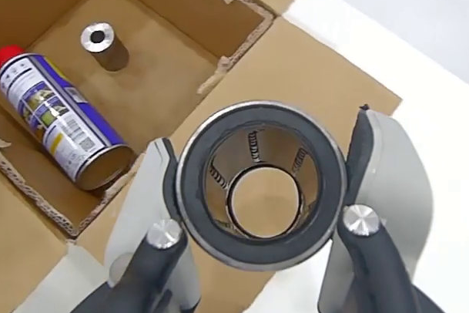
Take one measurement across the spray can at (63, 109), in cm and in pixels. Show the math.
Actual size ≈ 6.2 cm
Opposite edges: (34, 136), (81, 94)
Apparent size = sqrt((81 - 34)^2 + (136 - 94)^2) = 63 px
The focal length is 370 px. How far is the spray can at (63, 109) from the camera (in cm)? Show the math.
Distance = focal length * actual size / apparent size = 370 * 6.2 / 63 = 36.4 cm
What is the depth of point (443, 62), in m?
1.189
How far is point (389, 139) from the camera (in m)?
0.105
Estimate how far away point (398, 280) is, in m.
0.076
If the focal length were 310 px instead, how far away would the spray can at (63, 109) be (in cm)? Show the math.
Distance = focal length * actual size / apparent size = 310 * 6.2 / 63 = 30.5 cm
